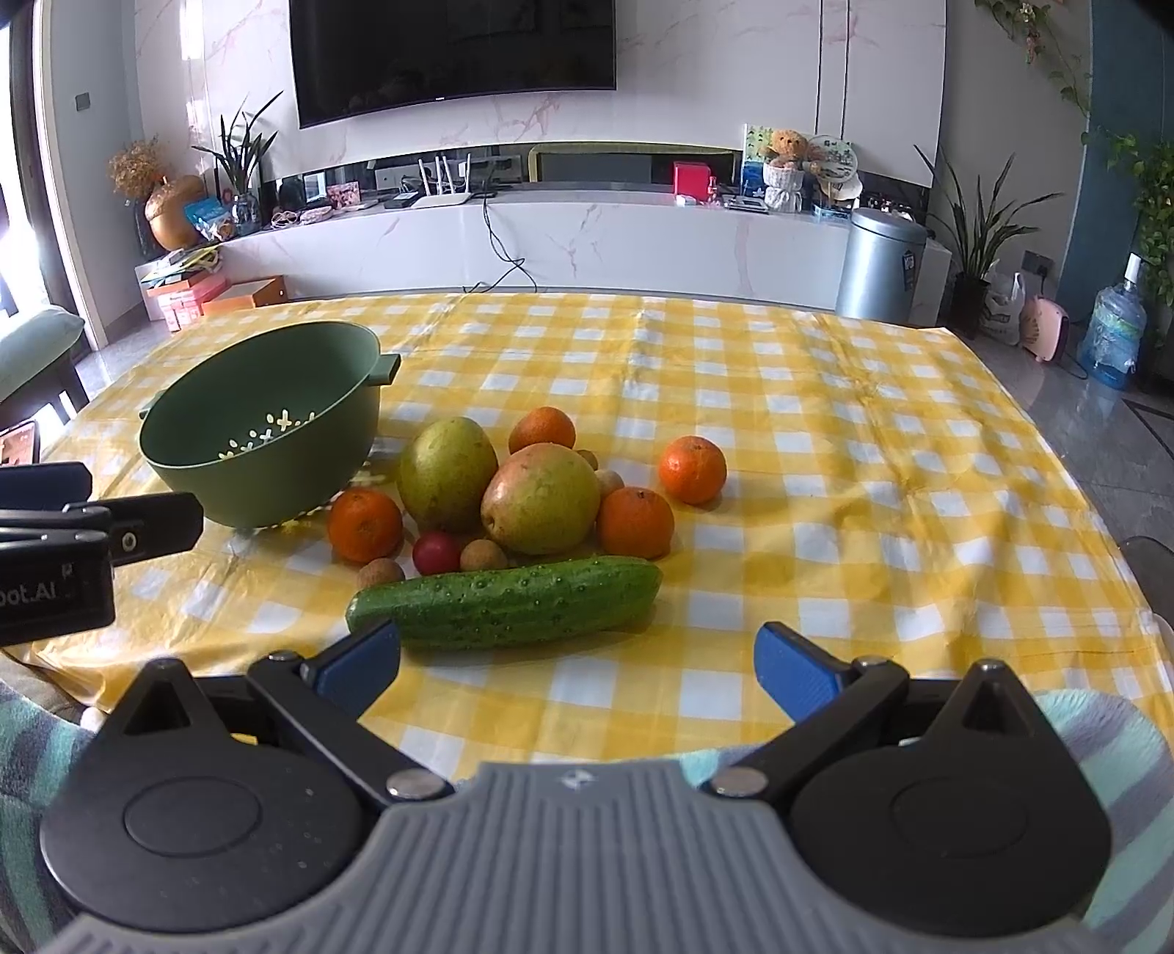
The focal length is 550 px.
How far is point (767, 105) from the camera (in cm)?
147.3
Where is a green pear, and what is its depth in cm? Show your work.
Location: (448, 474)
Edge pixels: (428, 533), (462, 416)
Size in the image = √((462 - 428)² + (533 - 416)²) = 122 px
Actual size ≈ 7.2 cm
Depth = focal length × actual size / size in the image = 550 × 7.2 / 122 = 32.5 cm
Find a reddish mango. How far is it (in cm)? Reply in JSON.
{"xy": [540, 500], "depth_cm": 29.2}
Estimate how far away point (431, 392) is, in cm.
47.5
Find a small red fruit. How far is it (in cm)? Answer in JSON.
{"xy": [435, 552], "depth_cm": 30.4}
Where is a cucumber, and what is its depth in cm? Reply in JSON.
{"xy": [507, 602], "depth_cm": 25.9}
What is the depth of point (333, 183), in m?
1.865
